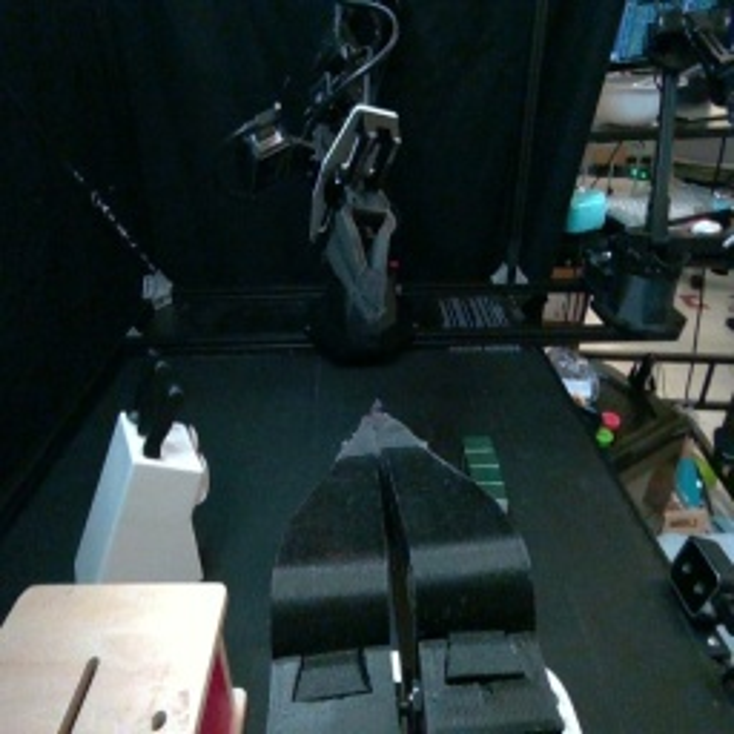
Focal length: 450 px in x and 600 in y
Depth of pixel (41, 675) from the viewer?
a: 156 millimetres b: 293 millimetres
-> b: 293 millimetres
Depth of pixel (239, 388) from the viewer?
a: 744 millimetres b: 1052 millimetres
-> a: 744 millimetres
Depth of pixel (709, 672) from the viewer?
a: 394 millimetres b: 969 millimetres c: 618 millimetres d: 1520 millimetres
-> a: 394 millimetres
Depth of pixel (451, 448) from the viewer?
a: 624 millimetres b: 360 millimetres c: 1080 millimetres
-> a: 624 millimetres
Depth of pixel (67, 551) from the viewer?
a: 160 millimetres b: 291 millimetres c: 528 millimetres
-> c: 528 millimetres
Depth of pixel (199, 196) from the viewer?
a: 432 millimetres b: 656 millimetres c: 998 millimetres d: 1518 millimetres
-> c: 998 millimetres
